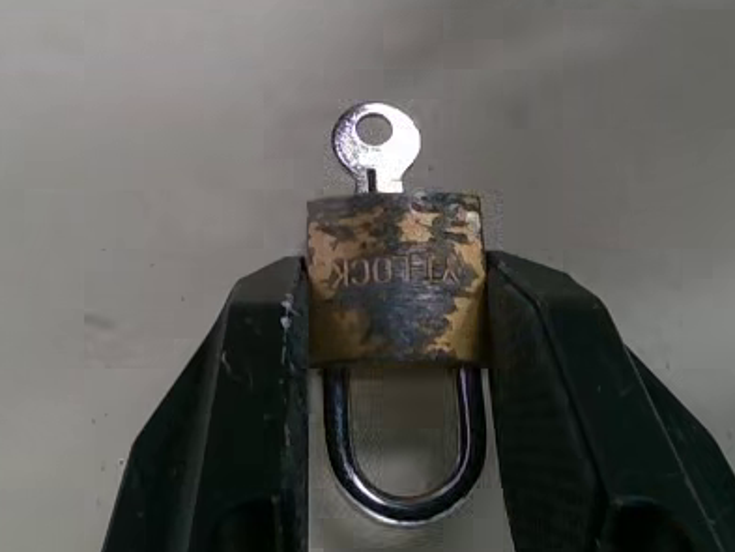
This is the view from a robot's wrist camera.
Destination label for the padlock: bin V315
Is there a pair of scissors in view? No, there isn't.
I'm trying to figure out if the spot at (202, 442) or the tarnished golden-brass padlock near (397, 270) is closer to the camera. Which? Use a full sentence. Of the spot at (202, 442) and the tarnished golden-brass padlock near (397, 270), the one in front from the camera's view is the spot at (202, 442).
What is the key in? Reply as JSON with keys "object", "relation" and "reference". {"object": "key", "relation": "in", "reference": "padlock"}
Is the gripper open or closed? Closed on the padlock.
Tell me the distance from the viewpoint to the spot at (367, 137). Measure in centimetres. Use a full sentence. Judging by eye, the spot at (367, 137) is 10.1cm from the camera.
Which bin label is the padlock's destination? The padlock's destination is bin V315.
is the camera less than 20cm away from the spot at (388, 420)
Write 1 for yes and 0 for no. 1
